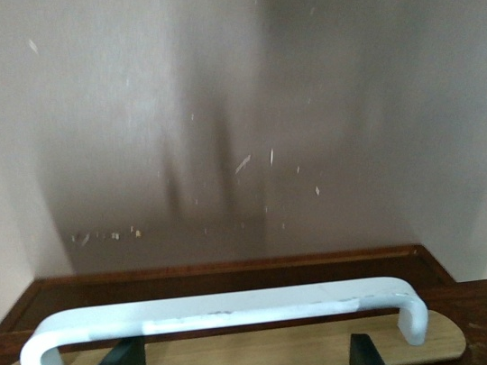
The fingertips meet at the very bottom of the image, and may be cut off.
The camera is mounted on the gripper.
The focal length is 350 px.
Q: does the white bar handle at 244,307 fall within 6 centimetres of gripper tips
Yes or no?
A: Yes.
